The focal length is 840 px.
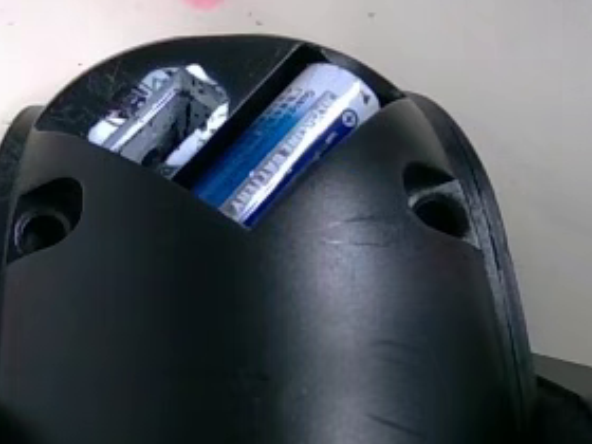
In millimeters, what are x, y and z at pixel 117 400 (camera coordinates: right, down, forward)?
(-16, 16, 75)

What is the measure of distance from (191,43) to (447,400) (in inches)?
2.05

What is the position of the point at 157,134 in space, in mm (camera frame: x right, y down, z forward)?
(-16, -10, 94)

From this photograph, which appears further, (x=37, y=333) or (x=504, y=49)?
(x=504, y=49)

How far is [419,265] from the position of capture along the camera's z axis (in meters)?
0.088

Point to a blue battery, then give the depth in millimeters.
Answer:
(282, 149), 93 millimeters

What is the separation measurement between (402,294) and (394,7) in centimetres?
6.3

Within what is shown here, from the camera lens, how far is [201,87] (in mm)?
99

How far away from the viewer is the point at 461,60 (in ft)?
0.426

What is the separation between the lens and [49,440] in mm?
73

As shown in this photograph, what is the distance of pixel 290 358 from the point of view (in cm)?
7.9

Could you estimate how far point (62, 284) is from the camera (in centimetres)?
8.1

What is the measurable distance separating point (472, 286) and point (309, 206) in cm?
1.9

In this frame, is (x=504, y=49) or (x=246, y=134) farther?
(x=504, y=49)

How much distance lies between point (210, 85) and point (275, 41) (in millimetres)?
11

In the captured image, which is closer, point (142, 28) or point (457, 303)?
point (457, 303)

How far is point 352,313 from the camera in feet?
0.272

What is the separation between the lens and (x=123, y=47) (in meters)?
0.125
